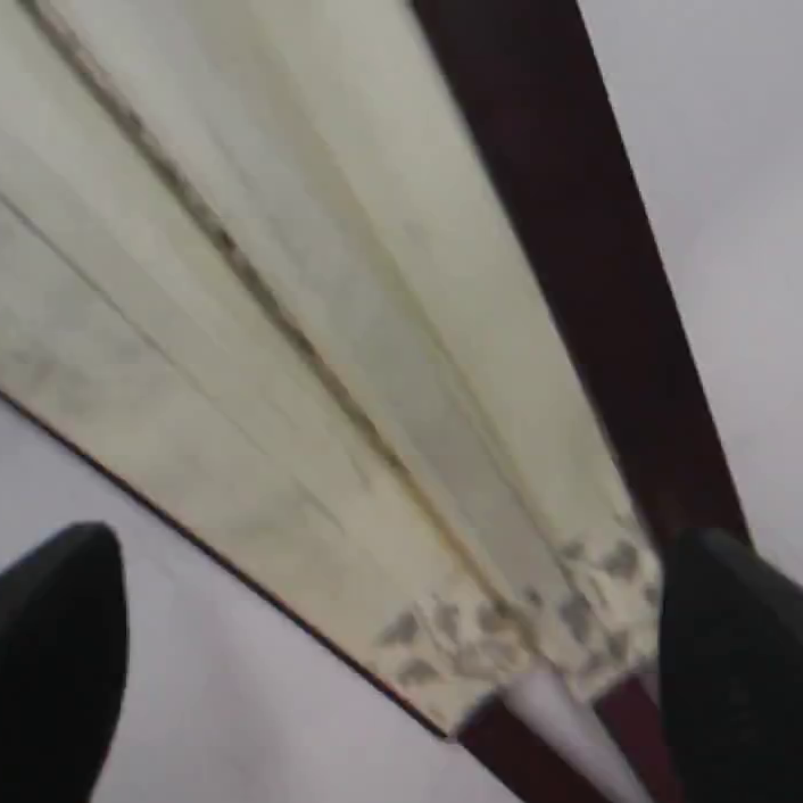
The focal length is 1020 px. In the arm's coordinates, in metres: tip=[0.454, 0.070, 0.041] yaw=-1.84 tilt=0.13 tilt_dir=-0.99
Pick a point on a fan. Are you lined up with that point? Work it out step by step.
Fan: at (294, 286)
Going straight down, the gripper lands at: (364, 459)
Gap right in the image: about -0.011 m
Gap up in the image: about 0.029 m
Image right, in the arm's axes = (cos(yaw), sin(yaw)) = (cos(-1.84), sin(-1.84)) = (-0.266, -0.964)
Image up, in the arm's axes = (-sin(yaw), cos(yaw)) = (0.964, -0.266)
Move = gap right * image right + gap up * image up = -0.011 * (-0.266, -0.964) + 0.029 * (0.964, -0.266) = (0.031, 0.003) m
Target = tip + move = (0.454, 0.070) + (0.031, 0.003) = (0.485, 0.073) m
Length of the move = sqrt(0.031^2 + 0.003^2) = 0.031 m
Lined up (within 0.02 m)? 0.031 >= 0.02, so no
